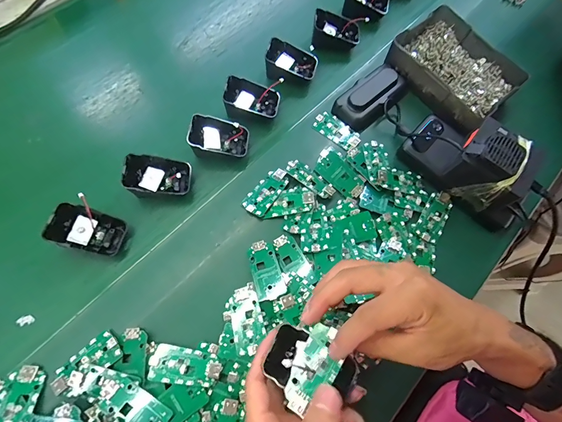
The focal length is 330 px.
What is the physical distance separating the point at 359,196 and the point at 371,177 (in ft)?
0.097

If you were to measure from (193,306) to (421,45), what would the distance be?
46.3 centimetres

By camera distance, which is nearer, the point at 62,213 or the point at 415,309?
the point at 415,309

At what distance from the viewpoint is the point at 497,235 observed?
0.389m

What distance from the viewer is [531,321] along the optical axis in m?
1.051

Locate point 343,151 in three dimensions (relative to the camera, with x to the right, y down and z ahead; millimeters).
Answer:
(81, -75, 414)

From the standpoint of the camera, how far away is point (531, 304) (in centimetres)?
105.9

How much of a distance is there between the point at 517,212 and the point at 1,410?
1.828 feet

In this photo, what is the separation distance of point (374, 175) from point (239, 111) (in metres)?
0.186

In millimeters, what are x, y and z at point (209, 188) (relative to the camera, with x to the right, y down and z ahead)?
(-88, -28, 410)

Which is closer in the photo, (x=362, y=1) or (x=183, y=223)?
(x=183, y=223)

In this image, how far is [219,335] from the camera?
33.3cm

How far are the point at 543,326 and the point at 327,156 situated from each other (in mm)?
1125

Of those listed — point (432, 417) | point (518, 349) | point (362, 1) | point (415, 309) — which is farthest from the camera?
point (362, 1)

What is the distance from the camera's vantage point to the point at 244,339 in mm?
327

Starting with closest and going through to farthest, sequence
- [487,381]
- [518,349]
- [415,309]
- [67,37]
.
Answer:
[415,309]
[518,349]
[487,381]
[67,37]

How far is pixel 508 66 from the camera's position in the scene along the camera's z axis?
436 millimetres

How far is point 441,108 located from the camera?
1.424 feet

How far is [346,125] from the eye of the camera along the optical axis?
16.73 inches

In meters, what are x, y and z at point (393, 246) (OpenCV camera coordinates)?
(0.128, 0.040, 0.368)

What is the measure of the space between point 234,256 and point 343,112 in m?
0.228

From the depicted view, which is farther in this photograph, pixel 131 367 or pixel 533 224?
pixel 533 224

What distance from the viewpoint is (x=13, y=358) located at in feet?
1.079
